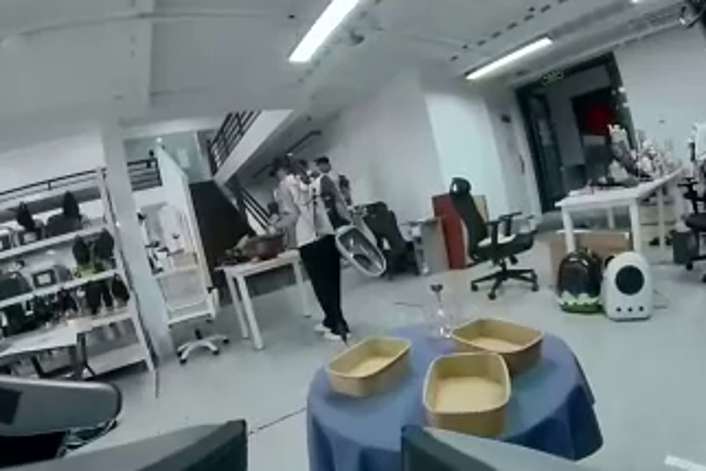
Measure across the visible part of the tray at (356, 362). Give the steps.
Actual size ≈ 14.9 cm
Edges: (327, 368), (406, 368)
Apparent size = 406 - 327 = 79 px
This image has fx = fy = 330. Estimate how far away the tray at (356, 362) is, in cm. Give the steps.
Depth = focal length * actual size / apparent size = 330 * 14.9 / 79 = 62.2 cm
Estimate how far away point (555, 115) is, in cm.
449.1
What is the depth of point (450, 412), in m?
0.375
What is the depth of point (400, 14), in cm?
263.2
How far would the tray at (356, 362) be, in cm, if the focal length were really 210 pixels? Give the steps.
Depth = focal length * actual size / apparent size = 210 * 14.9 / 79 = 39.6 cm
